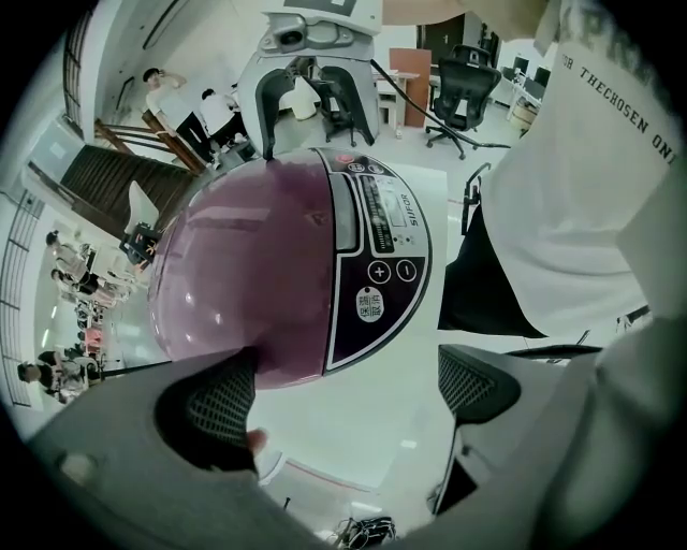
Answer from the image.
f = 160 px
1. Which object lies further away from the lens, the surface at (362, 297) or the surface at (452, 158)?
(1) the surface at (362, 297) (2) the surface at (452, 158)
2
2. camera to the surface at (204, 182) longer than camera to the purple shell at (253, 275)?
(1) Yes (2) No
1
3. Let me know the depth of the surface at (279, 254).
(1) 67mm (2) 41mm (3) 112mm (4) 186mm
3
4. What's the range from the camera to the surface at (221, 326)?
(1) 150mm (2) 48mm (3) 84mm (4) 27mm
3
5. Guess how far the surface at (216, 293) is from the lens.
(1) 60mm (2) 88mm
2
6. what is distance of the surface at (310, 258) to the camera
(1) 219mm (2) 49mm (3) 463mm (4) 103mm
4
